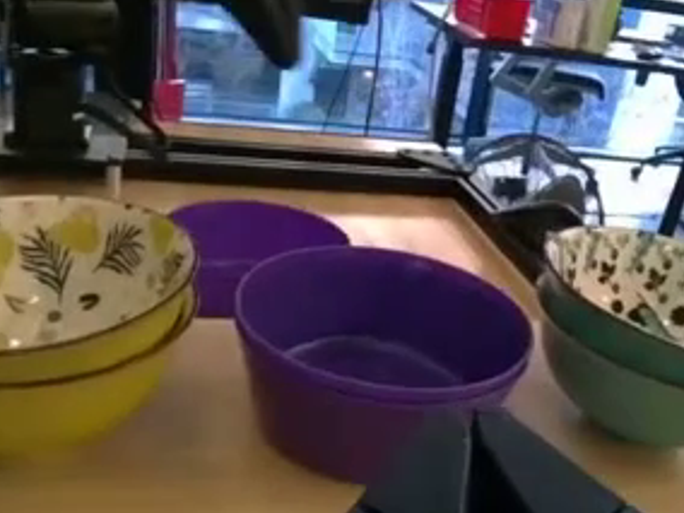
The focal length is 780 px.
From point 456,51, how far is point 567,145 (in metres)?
1.179

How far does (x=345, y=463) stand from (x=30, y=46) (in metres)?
0.481

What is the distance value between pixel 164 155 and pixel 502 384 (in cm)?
49.7

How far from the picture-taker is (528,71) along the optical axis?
322.1cm

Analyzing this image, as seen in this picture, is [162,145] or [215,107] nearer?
[162,145]

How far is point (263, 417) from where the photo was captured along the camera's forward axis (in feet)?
0.984

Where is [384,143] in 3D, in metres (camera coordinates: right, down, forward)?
(0.047, -0.120, 0.840)

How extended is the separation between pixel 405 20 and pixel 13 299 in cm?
318.6

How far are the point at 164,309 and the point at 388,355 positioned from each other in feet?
0.420

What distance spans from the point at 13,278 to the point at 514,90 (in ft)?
10.046

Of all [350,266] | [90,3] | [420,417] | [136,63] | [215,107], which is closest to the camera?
[420,417]

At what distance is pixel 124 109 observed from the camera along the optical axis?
71.5 centimetres

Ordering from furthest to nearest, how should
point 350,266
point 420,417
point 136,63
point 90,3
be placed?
1. point 136,63
2. point 90,3
3. point 350,266
4. point 420,417

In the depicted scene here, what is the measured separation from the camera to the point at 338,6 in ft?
3.801

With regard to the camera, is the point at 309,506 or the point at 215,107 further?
the point at 215,107

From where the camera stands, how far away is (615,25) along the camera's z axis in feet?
7.544

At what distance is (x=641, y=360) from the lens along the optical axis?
0.949ft

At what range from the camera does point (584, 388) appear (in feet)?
1.029

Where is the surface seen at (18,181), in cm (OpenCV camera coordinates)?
(-24.9, -5.7, 62.5)

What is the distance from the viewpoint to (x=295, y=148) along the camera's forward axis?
774 mm

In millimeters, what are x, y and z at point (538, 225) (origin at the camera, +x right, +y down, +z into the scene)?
(164, -26, 642)

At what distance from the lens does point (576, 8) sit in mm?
2245

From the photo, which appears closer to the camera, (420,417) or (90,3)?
(420,417)
